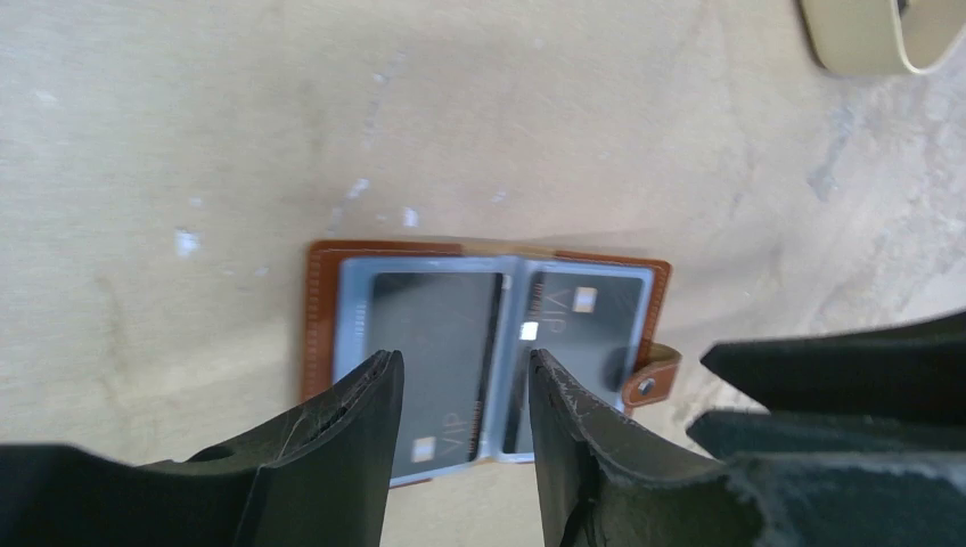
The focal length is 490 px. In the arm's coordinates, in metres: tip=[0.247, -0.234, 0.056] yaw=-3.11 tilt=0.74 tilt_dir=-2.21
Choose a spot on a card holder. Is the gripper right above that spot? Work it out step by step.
Card holder: at (321, 331)
Where the gripper would land: (420, 323)
Error right in the image ≈ -0.034 m
Error up in the image ≈ 0.003 m
Image right, in the arm's axes = (cos(yaw), sin(yaw)) = (cos(-3.11), sin(-3.11)) = (-1.000, -0.032)
Image up, in the arm's axes = (-sin(yaw), cos(yaw)) = (0.032, -1.000)
Move = error right * image right + error up * image up = -0.034 * (-1.000, -0.032) + 0.003 * (0.032, -1.000) = (0.034, -0.002) m
Goal = tip + move = (0.247, -0.234) + (0.034, -0.002) = (0.281, -0.236) m
Distance to move = sqrt(0.034^2 + (-0.002)^2) = 0.034 m
Lined up (within 0.02 m)? 0.034 >= 0.02, so no
